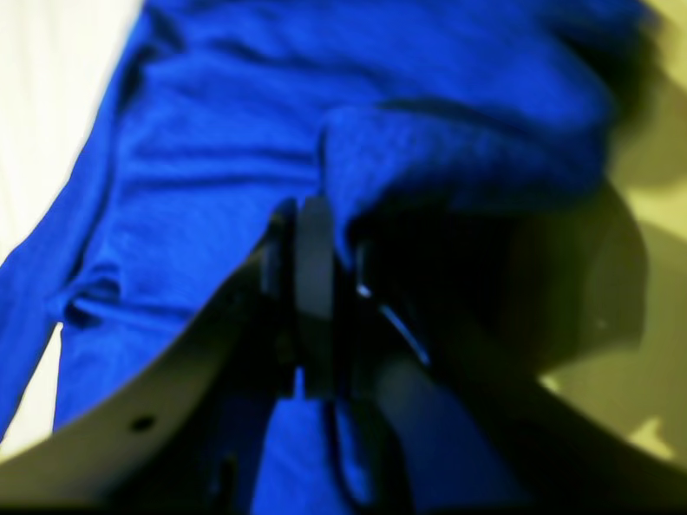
Q1. how far away is the T-shirt @ <325, 55> from the camera in this shot
Tell me briefly.
A1. Depth: 0.185 meters.

Q2. How much distance lies between the T-shirt @ <325, 55> and point <118, 317>, point to point? Tell me briefly.
A2. About 0.218 meters.

Q3. Determine whether point <265, 40> or point <0, 111> is closer to the camera. Tell me briefly.
A3. Point <265, 40> is closer.

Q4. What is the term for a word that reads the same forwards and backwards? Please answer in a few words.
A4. A palindrome

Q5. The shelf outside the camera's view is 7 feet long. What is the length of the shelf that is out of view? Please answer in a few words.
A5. 7 feet

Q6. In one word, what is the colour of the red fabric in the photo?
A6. Blue

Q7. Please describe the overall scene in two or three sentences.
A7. A piece of bright blue fabric, which appears to be a garment, lies creased and partly folded on a pale surface. A dark, blurred gripper extends from the bottom of the view towards the cloth. The surface looks whitish on the left and yellowish on the right, where a shadow falls.

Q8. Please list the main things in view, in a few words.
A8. Blue fabric, dark gripper, pale surface

